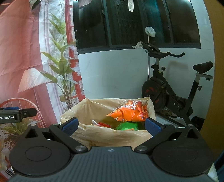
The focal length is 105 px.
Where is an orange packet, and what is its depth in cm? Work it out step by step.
Position in the image: (130, 111)
Endpoints: (113, 110), (147, 110)
Size in pixels = 147 - 113 = 34 px
Physical size ~ 10.8 cm
Distance = focal length * physical size / size in pixels = 105 * 10.8 / 34 = 33.4 cm
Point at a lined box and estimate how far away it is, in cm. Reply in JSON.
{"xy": [98, 134], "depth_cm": 25.9}
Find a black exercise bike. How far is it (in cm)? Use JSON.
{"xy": [171, 90], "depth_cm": 107.9}
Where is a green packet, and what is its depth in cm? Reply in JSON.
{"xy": [128, 126], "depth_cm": 32.2}
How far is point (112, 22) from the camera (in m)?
1.349
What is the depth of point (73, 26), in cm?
75.7
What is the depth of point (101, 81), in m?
1.314
